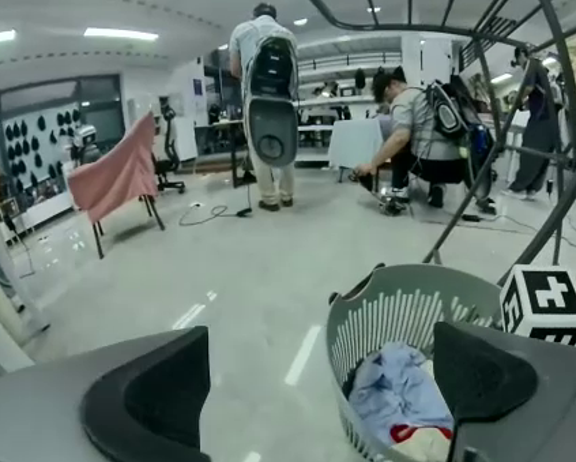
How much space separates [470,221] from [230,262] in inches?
59.84

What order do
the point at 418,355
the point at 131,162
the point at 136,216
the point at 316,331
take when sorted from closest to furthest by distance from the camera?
the point at 418,355, the point at 316,331, the point at 131,162, the point at 136,216

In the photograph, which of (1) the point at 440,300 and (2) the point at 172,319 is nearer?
(1) the point at 440,300

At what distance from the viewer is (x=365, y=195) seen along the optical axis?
173.1 cm

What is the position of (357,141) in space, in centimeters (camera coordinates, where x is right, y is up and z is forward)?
(62.2, 83.3, 171.9)

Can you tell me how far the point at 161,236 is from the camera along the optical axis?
4.652ft

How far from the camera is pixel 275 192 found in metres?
1.61

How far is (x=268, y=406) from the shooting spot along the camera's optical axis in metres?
0.41

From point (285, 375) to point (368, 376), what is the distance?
218 millimetres

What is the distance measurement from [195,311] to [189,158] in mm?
5208

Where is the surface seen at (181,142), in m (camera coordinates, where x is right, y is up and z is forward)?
(-2.654, 2.138, 4.656)

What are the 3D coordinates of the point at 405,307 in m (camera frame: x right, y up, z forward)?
(0.250, -0.169, 0.387)

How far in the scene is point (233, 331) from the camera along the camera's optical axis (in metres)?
0.64

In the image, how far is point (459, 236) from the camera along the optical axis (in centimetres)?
93.7

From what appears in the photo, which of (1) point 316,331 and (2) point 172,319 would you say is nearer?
(1) point 316,331

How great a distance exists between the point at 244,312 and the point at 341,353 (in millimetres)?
442

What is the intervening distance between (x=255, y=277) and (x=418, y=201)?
4.663 ft

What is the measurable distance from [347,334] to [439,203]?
1419mm

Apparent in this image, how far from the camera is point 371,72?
220.8cm

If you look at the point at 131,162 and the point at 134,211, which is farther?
the point at 134,211

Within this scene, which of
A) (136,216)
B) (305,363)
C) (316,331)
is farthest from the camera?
(136,216)

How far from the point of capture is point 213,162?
167.38 inches

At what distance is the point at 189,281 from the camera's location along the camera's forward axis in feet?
3.00
